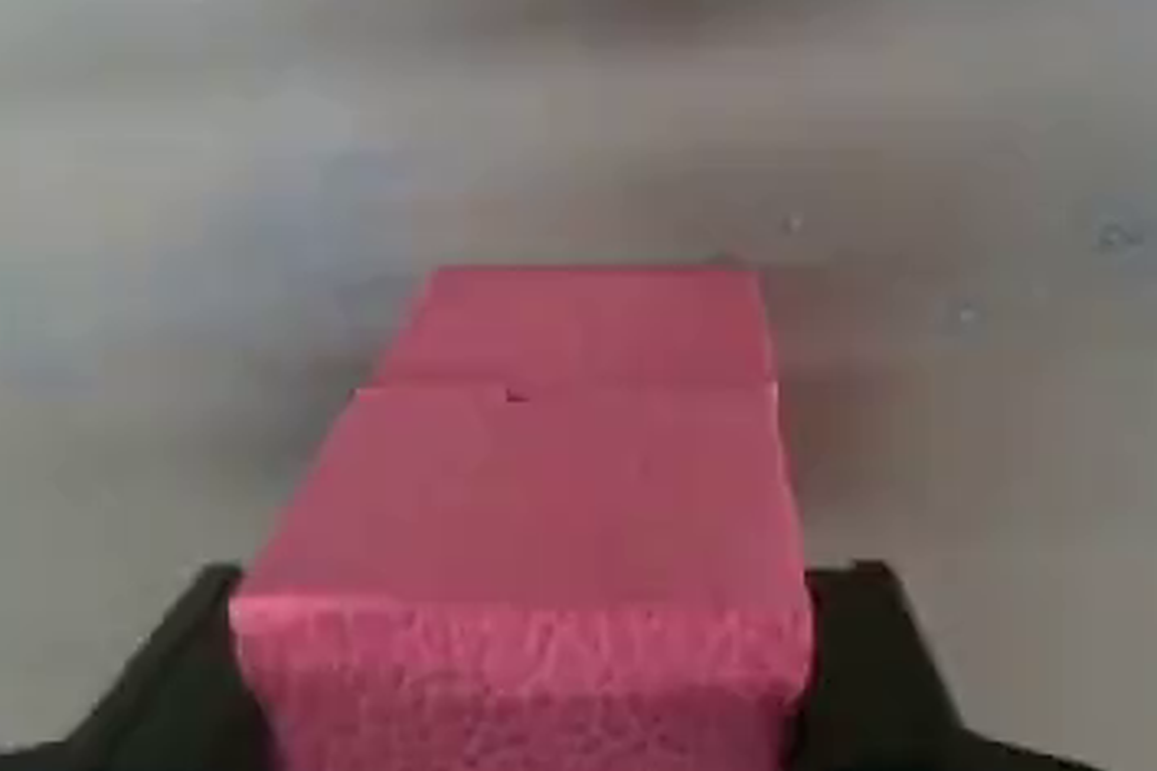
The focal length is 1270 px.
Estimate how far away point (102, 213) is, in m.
0.242
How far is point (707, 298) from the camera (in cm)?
22.8
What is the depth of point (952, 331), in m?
0.246
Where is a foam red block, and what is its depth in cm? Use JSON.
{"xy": [524, 615], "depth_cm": 11.4}
